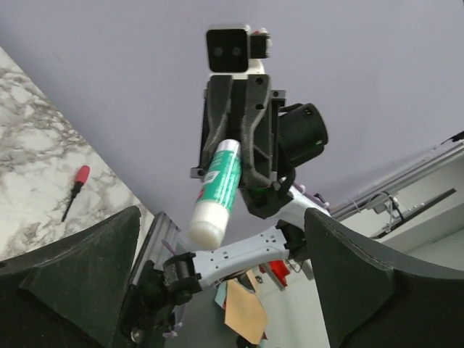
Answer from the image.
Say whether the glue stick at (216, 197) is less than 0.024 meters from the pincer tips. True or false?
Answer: True.
